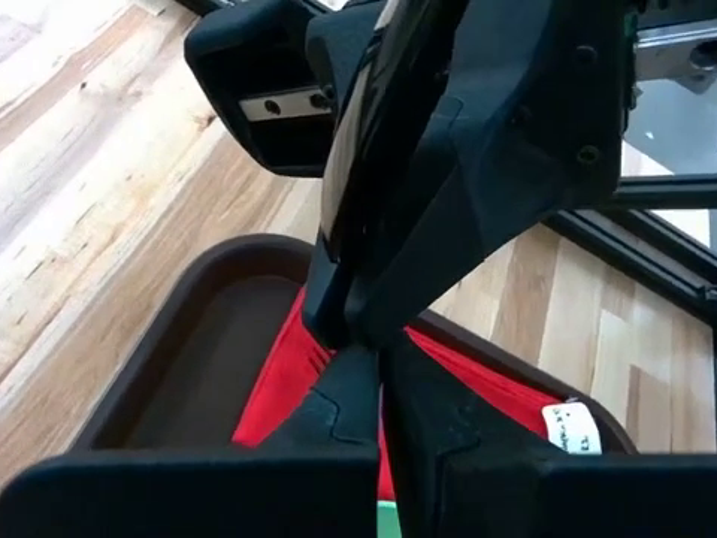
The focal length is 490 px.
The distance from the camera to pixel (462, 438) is 2.4 in.
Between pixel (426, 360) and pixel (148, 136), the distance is 12.4 in.
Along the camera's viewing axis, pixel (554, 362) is 15.1 in out.
